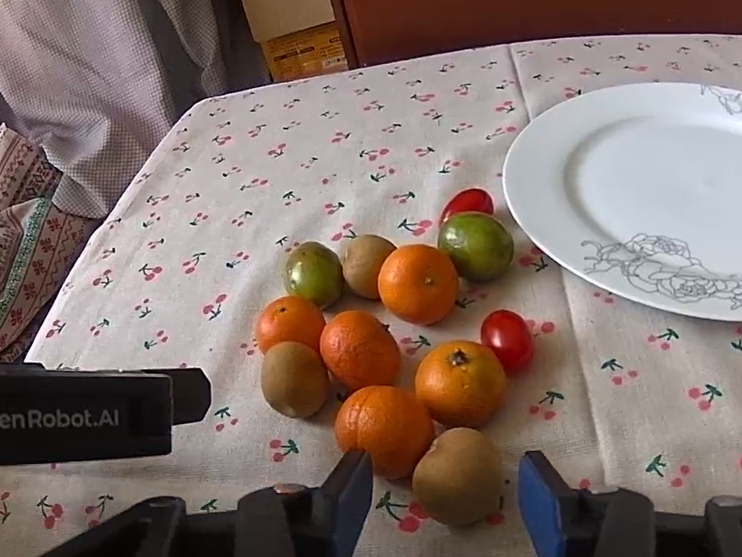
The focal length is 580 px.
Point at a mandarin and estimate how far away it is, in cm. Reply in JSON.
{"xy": [357, 349], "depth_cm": 20.4}
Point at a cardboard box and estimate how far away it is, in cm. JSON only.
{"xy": [287, 8], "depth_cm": 55.6}
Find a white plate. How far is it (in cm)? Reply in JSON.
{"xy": [686, 197], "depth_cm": 26.4}
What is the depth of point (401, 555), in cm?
17.1
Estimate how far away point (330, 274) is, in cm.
24.5
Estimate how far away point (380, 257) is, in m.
0.244
